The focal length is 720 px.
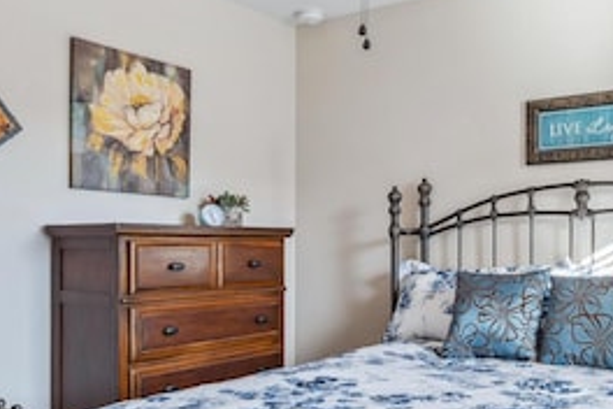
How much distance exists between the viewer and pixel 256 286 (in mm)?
3543

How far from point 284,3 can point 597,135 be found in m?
1.87

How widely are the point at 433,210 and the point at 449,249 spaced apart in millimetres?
230

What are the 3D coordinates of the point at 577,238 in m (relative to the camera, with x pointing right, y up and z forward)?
(1.26, -0.16, 3.24)

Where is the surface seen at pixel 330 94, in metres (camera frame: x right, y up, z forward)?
(0.16, 0.64, 4.31)

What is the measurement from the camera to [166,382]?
9.91 feet

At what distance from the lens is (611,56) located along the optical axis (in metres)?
3.22

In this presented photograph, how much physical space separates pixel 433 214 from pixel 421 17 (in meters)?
1.07

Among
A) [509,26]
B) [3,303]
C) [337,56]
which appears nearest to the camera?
[3,303]

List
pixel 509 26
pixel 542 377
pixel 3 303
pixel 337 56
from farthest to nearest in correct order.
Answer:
pixel 337 56 > pixel 509 26 > pixel 3 303 > pixel 542 377

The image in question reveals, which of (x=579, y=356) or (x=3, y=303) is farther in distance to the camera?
(x=3, y=303)

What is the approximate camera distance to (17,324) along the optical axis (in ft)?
9.98

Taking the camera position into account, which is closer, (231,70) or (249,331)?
(249,331)

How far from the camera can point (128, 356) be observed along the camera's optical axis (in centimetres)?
288

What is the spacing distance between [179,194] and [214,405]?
1998 mm

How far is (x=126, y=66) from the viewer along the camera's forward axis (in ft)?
11.6

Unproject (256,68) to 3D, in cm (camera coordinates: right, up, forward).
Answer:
(-27, 78, 426)

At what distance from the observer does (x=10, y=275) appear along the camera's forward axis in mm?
3037

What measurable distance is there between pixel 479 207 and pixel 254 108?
4.77 ft

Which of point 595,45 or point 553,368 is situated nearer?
point 553,368

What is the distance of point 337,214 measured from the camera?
421 centimetres

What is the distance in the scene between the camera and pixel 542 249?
3.36 meters

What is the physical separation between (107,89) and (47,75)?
29cm
